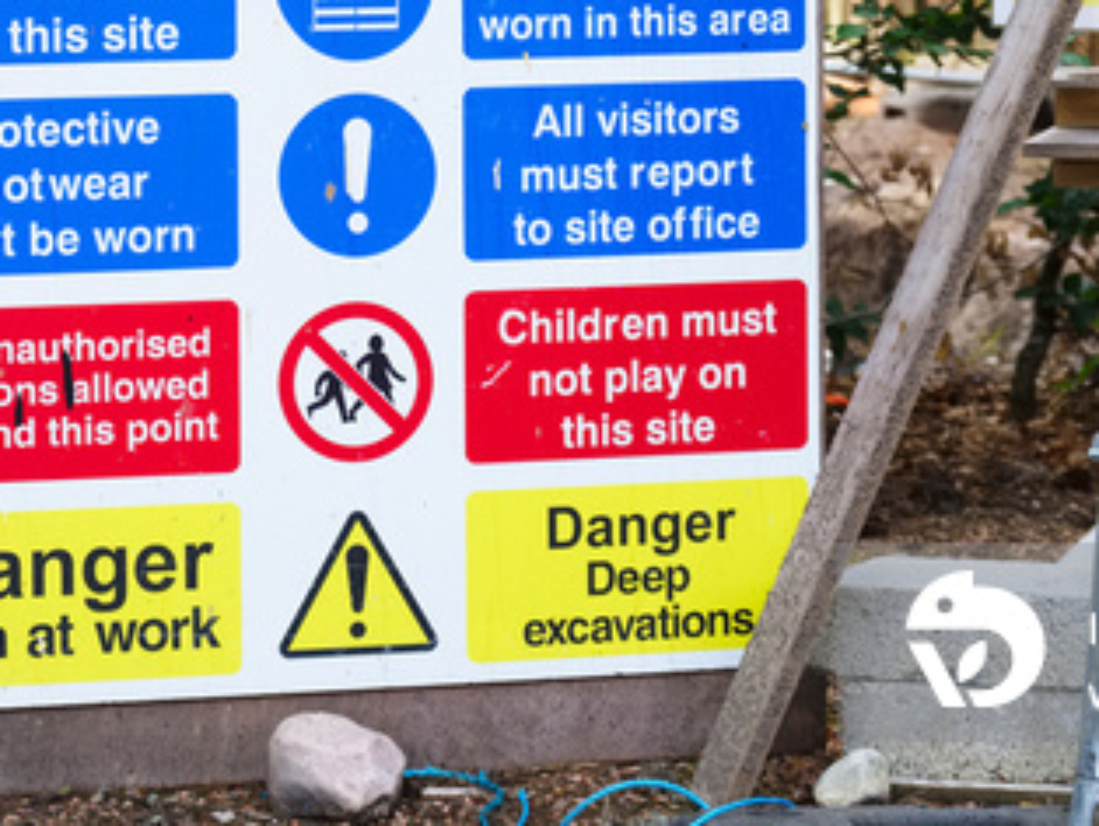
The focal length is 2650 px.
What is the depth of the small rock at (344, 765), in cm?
401.6
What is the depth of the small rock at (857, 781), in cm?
394.5
